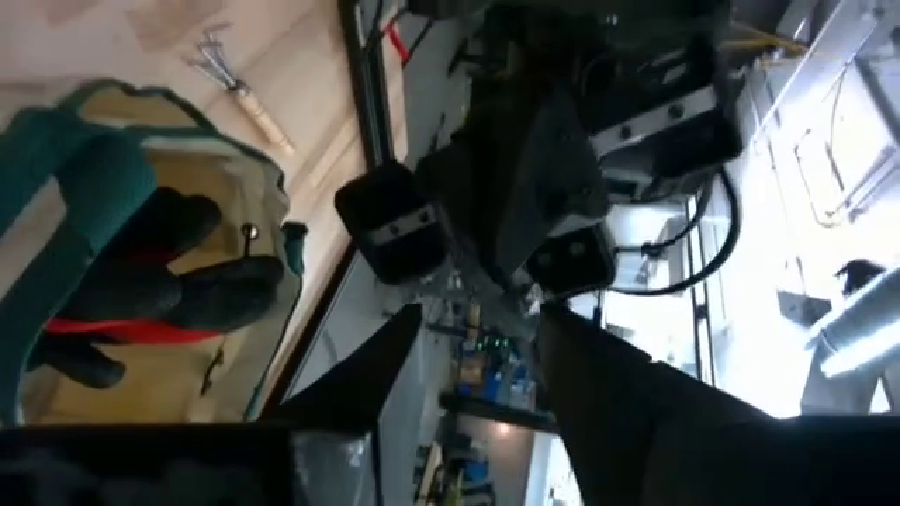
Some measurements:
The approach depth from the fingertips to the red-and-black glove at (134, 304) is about 1.9 in.
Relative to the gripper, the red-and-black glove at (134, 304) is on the left.
